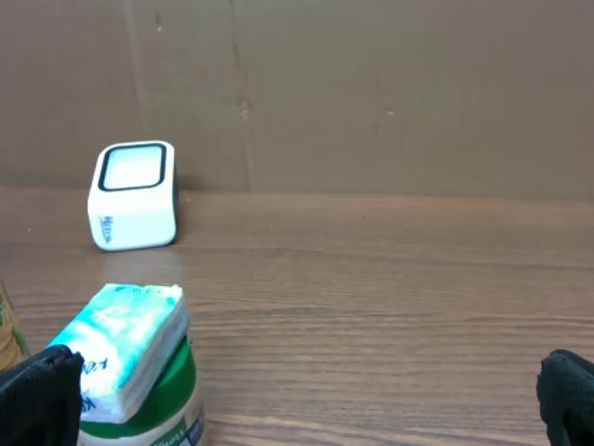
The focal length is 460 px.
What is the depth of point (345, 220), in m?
0.565
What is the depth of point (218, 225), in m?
0.558
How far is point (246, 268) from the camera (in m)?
0.473
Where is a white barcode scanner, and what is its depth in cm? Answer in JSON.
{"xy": [132, 204], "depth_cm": 49.1}
